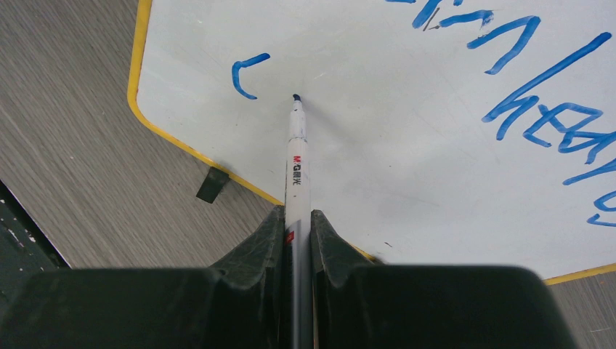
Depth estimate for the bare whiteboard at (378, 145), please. From where the picture was taken, the bare whiteboard at (378, 145) is about 17.5 centimeters away.
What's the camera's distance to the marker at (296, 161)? The depth of the marker at (296, 161) is 13.2 centimeters.
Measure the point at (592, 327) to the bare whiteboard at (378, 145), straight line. Between the point at (592, 327) and the bare whiteboard at (378, 145), the distance is 36.8 centimeters.
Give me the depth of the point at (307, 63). The point at (307, 63) sits 15.2 centimeters from the camera.
